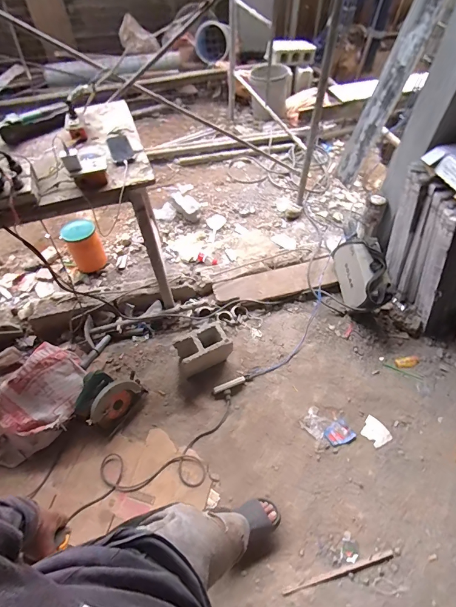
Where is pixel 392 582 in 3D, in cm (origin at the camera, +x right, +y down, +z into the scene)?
(55.5, 94.5, 116.4)

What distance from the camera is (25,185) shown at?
1090 mm

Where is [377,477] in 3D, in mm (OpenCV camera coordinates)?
(586, 681, 1349)

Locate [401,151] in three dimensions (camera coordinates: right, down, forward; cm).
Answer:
(81.0, -71.3, 161.0)

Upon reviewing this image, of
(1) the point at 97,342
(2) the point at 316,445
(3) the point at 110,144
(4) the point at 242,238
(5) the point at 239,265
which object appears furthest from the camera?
(4) the point at 242,238

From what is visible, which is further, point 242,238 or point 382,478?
point 242,238

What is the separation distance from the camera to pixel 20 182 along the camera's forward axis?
1.08m

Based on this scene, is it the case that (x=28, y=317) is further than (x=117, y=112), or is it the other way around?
(x=28, y=317)

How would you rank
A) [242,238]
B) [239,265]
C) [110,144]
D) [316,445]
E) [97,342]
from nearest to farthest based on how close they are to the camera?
[110,144] → [316,445] → [97,342] → [239,265] → [242,238]

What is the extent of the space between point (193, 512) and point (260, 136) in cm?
263.3

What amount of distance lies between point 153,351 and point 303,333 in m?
0.75

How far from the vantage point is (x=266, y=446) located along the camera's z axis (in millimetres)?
1412

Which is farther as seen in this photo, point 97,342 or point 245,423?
point 97,342

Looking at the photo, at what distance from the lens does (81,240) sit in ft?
5.97

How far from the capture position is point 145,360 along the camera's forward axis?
1668mm

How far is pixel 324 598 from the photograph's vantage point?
3.743 feet

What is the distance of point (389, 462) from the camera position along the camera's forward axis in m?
1.38

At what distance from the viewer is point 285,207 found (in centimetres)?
226.3

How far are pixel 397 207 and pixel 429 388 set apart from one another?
874mm

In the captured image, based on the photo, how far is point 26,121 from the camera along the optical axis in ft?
4.33

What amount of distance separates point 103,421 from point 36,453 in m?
0.30

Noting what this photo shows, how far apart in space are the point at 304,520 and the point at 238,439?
371 mm

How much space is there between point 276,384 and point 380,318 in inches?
26.51
